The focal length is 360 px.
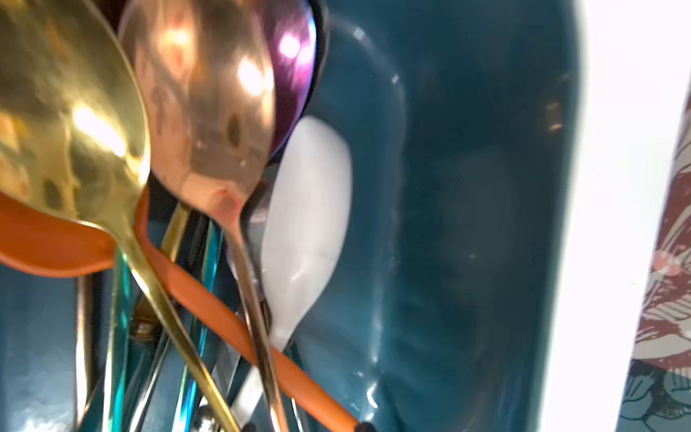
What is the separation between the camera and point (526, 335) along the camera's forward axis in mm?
116

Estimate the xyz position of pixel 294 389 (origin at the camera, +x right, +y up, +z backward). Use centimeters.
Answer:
(-1.7, -5.2, -11.2)

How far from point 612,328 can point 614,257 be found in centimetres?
4.7

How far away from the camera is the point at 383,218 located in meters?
0.155

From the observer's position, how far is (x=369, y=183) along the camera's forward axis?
151 mm

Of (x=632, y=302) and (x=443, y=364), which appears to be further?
(x=632, y=302)

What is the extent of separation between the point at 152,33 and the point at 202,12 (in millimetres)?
13

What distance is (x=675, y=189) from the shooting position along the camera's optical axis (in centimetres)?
36.6

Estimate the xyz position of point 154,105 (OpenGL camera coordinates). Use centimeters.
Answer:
(-5.0, 2.7, -9.0)

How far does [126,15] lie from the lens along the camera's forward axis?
8.3 centimetres

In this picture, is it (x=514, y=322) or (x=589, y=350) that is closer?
(x=514, y=322)

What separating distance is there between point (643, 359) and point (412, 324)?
0.328 m

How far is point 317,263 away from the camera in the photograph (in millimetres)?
125

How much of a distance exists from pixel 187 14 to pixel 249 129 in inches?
1.15

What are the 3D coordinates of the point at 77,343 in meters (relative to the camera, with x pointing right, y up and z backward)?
(-0.084, -0.037, -0.102)

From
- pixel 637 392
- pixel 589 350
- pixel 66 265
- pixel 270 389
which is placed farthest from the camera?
pixel 637 392

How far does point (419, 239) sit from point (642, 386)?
1.113 ft

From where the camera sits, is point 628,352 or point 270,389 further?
point 628,352

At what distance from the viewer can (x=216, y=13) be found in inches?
3.54

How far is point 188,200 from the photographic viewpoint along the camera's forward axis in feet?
0.322

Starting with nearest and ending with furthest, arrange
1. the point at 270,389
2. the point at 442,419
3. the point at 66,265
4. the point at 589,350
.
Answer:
the point at 66,265 < the point at 270,389 < the point at 442,419 < the point at 589,350

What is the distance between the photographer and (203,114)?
94 mm

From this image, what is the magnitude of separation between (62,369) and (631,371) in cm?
44.3
